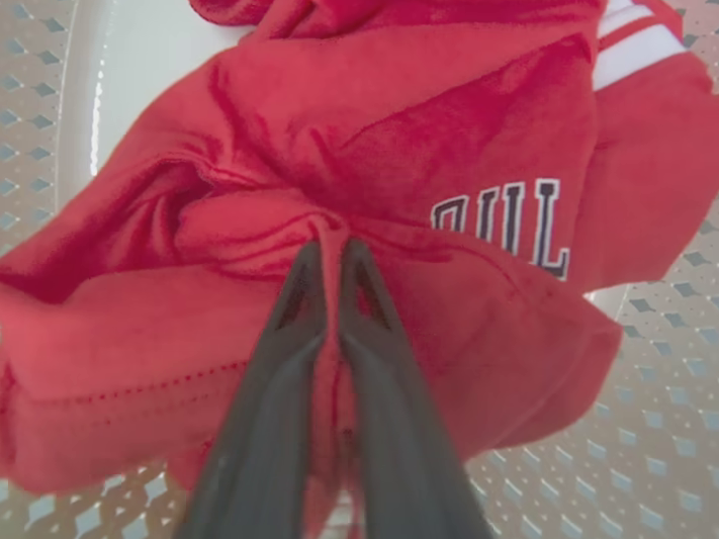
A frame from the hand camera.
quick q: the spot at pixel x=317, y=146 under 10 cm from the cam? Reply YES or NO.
NO

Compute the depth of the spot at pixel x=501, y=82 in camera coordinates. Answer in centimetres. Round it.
I'd say 15 cm.

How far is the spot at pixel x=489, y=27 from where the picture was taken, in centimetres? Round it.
It's roughly 14 cm from the lens.

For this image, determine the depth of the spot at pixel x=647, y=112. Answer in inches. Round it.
The spot at pixel x=647, y=112 sits about 6 in away.

